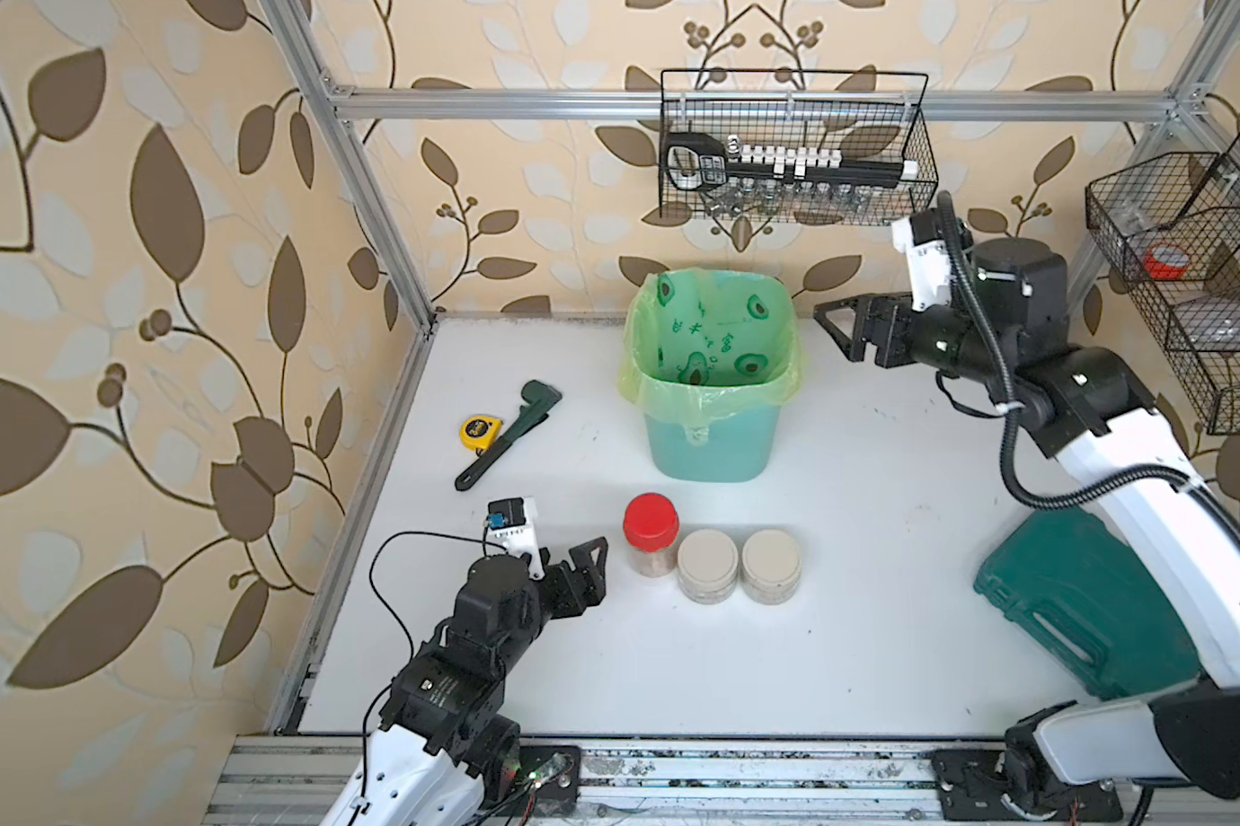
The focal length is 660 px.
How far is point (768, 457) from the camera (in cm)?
101.9
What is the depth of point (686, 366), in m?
1.03
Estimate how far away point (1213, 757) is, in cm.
43.5
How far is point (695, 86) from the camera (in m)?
0.93
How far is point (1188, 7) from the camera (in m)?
0.84
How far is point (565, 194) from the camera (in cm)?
106.1
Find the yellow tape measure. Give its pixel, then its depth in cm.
(478, 432), 104.1 cm
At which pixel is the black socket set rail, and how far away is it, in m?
(691, 160), 0.863 m
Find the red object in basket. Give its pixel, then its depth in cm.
(1156, 269), 82.4 cm
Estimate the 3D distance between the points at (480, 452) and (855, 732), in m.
0.66
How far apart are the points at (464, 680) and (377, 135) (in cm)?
80.0
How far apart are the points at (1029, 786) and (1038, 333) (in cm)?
46.8
